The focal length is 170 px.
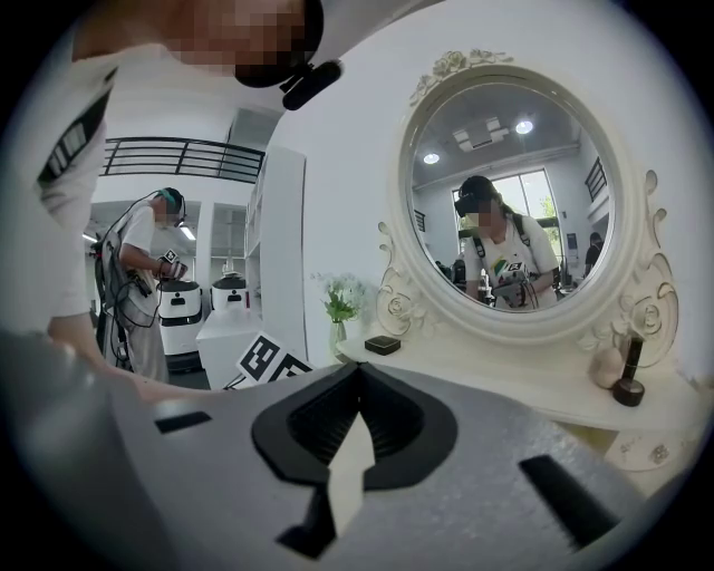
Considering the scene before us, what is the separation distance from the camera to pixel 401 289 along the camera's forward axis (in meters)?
0.423

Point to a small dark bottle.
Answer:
(632,374)

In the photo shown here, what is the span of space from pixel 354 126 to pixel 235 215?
281.5cm

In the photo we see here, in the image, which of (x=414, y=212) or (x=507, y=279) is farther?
(x=414, y=212)

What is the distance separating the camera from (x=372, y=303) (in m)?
0.514

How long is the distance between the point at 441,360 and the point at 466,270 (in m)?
0.194

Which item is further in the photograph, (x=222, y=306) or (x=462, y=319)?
(x=222, y=306)

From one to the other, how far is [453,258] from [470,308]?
0.114m

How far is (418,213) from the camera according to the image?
39.0 cm

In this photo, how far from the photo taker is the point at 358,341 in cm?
42.8

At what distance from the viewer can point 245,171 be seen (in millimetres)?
2448

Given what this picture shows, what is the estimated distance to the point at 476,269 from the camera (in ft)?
0.976

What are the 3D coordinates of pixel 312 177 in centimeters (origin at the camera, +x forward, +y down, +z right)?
(85.1, -59.7, -27.2)

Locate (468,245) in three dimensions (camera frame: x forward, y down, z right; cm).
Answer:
(31.0, -7.6, 22.2)

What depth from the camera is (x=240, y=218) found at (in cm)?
242.7

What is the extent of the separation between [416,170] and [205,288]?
306.1 centimetres

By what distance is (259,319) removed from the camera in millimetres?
1053

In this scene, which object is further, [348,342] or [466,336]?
[348,342]
